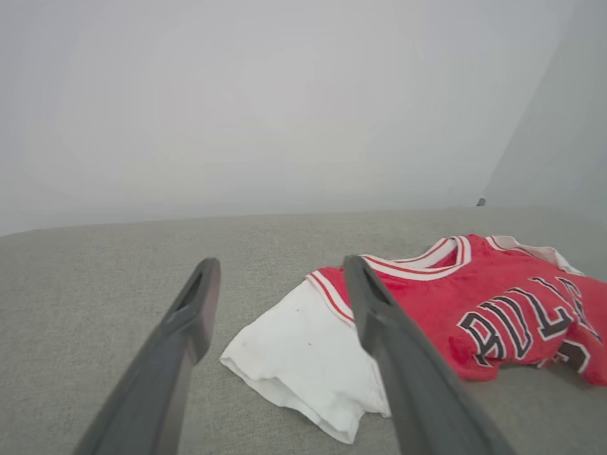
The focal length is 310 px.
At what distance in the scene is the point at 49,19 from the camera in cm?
36.8

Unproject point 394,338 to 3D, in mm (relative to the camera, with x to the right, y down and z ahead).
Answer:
(21, 25, 73)

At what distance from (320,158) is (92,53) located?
15.90 inches

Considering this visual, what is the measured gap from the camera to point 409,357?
0.223 feet

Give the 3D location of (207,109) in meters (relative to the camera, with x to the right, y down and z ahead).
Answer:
(-0.156, -0.193, 0.493)

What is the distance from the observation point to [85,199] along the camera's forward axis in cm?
51.5

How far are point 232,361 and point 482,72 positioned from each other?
69.5cm

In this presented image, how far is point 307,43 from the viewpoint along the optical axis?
48.6 centimetres

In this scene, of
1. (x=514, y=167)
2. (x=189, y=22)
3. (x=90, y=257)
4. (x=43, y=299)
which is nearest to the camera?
(x=43, y=299)

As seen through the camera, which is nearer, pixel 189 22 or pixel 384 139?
pixel 189 22

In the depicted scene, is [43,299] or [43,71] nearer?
[43,299]

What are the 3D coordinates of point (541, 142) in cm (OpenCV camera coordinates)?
(63.7, -22.8, 85.0)

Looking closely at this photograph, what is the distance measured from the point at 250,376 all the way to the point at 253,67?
438 mm

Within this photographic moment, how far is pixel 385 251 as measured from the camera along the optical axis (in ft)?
1.360

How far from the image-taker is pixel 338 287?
1.070ft

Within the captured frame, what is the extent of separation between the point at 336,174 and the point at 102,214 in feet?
1.480

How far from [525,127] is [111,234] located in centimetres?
95.2

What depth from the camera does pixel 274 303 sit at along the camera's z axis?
1.038 ft

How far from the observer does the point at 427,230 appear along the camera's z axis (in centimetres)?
48.0

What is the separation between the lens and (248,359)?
0.260 meters

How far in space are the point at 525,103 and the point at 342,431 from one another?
79.2 cm

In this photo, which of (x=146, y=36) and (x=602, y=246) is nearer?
(x=146, y=36)

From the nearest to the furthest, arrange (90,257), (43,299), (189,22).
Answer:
(43,299) < (90,257) < (189,22)
